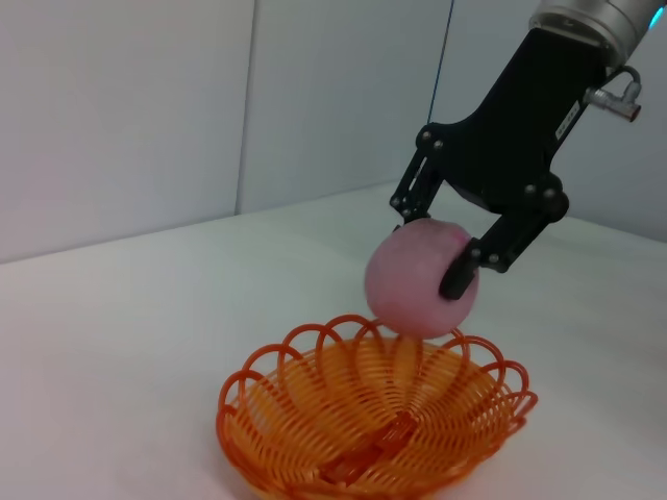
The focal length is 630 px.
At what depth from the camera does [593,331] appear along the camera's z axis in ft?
1.622

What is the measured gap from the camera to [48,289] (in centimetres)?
43.3

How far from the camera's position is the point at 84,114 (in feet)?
1.557

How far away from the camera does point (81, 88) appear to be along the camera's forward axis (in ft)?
1.531

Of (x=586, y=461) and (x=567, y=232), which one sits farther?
(x=567, y=232)

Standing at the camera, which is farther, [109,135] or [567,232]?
[567,232]

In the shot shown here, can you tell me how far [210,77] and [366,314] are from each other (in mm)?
254

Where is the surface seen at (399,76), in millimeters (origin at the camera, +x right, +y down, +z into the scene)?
(92, -221, 796)

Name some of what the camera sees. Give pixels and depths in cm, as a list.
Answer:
- pink fruit (420, 279): 32.7 cm

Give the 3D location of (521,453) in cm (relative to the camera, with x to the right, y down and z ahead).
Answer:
(10.2, 10.5, 33.5)

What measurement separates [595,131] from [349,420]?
61.8 cm

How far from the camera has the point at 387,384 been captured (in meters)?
0.354

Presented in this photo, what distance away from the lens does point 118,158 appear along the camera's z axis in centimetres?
51.0

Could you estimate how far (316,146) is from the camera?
2.315ft

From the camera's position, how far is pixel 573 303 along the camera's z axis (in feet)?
1.792

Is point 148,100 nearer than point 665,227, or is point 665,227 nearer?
point 148,100

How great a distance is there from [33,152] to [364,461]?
0.320 metres

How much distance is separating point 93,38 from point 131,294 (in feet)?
0.616
